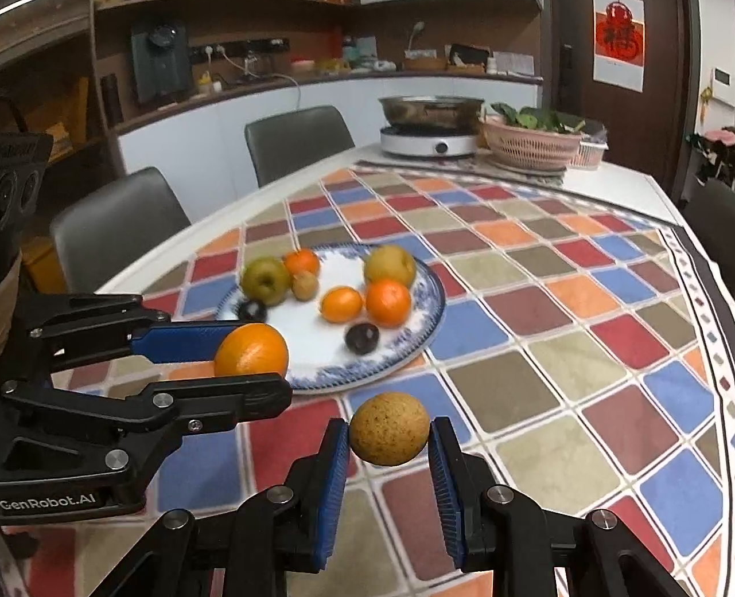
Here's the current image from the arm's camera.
For this image, determine the depth of the plate at (430, 316). (Unit: centimetres) Digits only.
29.0

For this image, determine the depth of the small brown speckled round fruit at (389, 437). (Unit: centimetres) Digits only.
10.6

For this image, determine the depth of the surface at (363, 311). (Unit: centimetres) Digits only.
31.7

For this image, determine the depth of the surface at (357, 581). (Unit: centimetres) Digits only.
13.9

For this image, determine the depth of the surface at (352, 114). (Unit: centimetres) Digits only.
163.3

For this image, determine the depth of the surface at (252, 96). (Unit: centimetres) Digits only.
112.4

Give me the range from the camera to the surface at (496, 162). (Unit: centimetres) Digits only.
72.3

